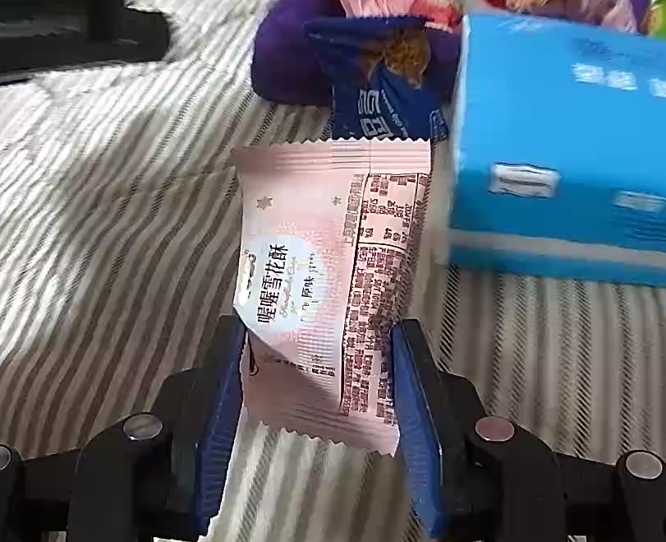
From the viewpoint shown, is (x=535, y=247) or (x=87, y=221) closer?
(x=535, y=247)

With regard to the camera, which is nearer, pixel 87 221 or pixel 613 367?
pixel 613 367

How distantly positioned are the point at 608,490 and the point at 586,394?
0.088 m

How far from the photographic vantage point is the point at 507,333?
161 mm

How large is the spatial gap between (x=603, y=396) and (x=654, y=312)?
3.9 centimetres

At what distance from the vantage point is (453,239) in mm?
161

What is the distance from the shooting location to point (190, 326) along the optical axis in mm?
174

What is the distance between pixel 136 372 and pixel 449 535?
0.427ft

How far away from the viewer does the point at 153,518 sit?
0.066 meters

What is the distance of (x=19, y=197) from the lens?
22.1cm

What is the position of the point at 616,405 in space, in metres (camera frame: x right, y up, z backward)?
(0.092, -0.047, -0.143)

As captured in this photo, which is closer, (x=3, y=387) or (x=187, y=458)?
(x=187, y=458)

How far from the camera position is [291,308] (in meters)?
0.113

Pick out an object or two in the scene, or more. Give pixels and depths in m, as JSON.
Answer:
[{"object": "pink snowflake-pastry packet", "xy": [334, 278], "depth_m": 0.111}, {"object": "striped bed cover", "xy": [638, 426], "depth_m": 0.138}]

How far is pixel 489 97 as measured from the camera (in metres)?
0.141

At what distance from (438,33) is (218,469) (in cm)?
18.4

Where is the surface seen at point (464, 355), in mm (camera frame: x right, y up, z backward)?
(42, -28, -158)

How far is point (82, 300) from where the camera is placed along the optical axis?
183mm
